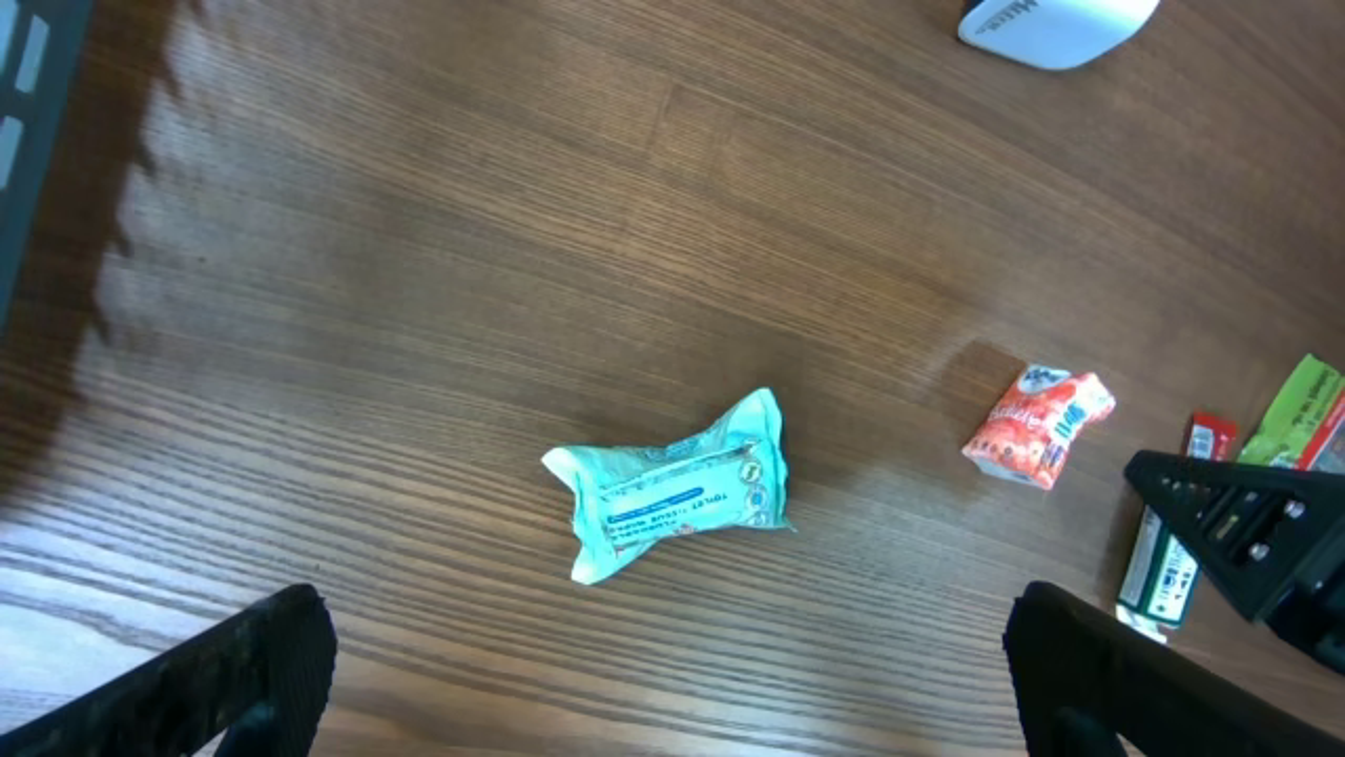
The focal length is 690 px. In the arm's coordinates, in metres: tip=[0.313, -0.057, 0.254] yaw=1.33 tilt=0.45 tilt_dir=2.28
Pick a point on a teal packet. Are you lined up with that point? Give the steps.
Teal packet: pixel (698, 484)
Where the gripper would land: (533, 395)
Gap right in the picture ≈ 0.077 m
Gap up in the picture ≈ -0.040 m
Picture right, in the arm's axes = (cos(yaw), sin(yaw)) = (cos(1.33), sin(1.33)) = (0.238, 0.971)
Picture up, in the arm's axes = (-sin(yaw), cos(yaw)) = (-0.971, 0.238)
Move = gap right × picture right + gap up × picture up = 0.077 × (0.238, 0.971) + (-0.040) × (-0.971, 0.238) = (0.057, 0.065) m
Goal = tip + move = (0.313, -0.057) + (0.057, 0.065) = (0.370, 0.008) m
Distance to move = √(0.057² + 0.065²) = 0.086 m
Lined up (within 0.02 m)? 0.086 ≥ 0.02, so no
